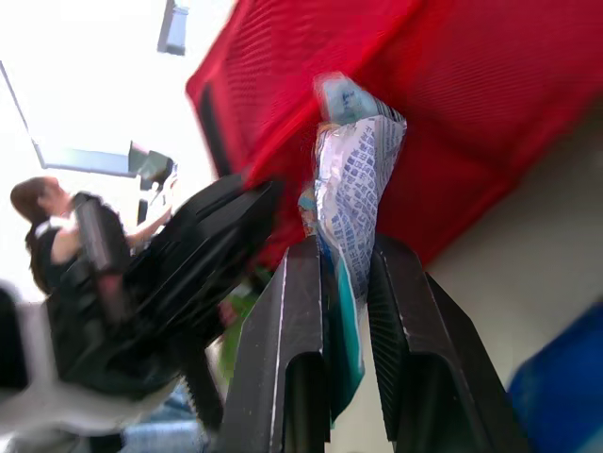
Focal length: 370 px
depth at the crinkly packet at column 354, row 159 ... 0.076 m
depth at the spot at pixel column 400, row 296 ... 0.065 m
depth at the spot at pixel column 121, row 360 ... 0.130 m
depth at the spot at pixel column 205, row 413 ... 0.135 m
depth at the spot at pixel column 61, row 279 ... 0.129 m
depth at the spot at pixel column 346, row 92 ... 0.089 m
